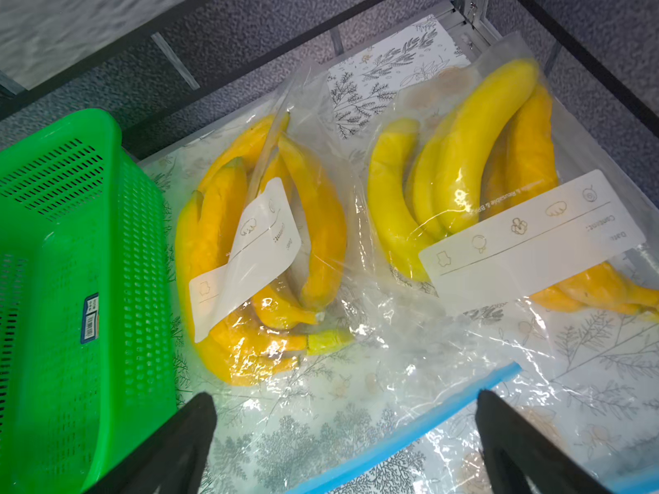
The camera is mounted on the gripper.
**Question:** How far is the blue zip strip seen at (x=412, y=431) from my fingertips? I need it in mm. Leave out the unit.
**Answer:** 164

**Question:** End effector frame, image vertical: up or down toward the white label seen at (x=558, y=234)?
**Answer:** up

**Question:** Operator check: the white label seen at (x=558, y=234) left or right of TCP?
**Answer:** right

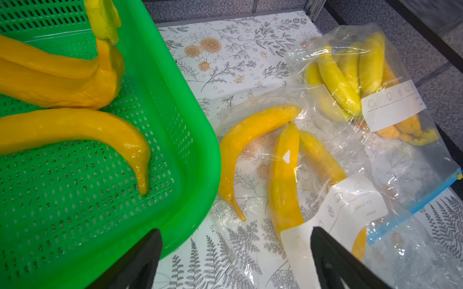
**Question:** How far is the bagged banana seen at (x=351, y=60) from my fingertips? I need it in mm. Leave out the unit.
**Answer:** 313

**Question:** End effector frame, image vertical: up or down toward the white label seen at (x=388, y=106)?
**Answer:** up

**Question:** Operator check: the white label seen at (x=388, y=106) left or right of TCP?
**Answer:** right

